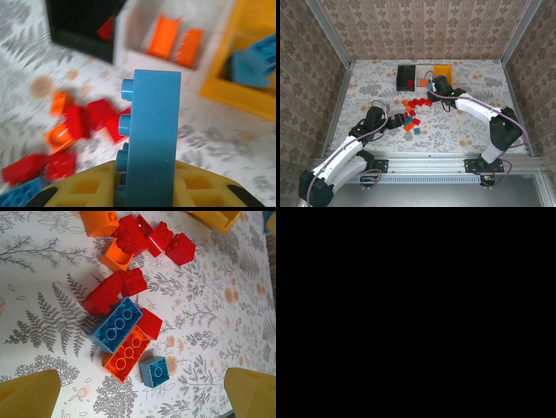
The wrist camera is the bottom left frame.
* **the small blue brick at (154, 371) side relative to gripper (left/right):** right
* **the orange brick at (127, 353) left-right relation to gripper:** left
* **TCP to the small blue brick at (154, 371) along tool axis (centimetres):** 9.6
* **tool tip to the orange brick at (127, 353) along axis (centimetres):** 9.3
